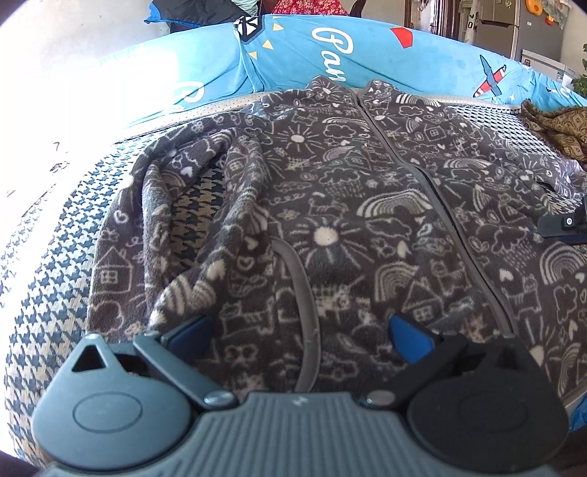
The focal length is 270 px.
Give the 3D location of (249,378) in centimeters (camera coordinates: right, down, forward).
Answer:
(-2.6, 6.4, 12.8)

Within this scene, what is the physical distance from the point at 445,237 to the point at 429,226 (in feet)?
0.051

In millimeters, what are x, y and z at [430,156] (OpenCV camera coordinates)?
(159, -117, 291)

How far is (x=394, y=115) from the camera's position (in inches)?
14.14

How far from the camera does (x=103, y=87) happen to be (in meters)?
0.340

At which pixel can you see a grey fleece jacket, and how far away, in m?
(330,206), 0.222 m

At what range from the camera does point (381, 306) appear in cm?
15.1

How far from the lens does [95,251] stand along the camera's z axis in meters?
0.186

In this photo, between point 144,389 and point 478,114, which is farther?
point 478,114

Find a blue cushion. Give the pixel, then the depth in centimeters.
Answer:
(293, 51), 40.1 centimeters

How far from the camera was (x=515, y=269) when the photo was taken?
16.6 centimetres

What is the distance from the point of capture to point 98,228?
0.773 feet

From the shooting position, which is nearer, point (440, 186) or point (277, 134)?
point (440, 186)

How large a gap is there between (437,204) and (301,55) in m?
0.394

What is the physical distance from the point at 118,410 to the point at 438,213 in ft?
0.777

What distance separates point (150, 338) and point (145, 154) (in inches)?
8.55

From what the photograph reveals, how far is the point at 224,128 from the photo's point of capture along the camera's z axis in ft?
0.940

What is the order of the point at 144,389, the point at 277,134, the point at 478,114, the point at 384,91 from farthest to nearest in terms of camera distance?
the point at 478,114 > the point at 384,91 > the point at 277,134 > the point at 144,389

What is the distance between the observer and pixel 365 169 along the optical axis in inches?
10.34
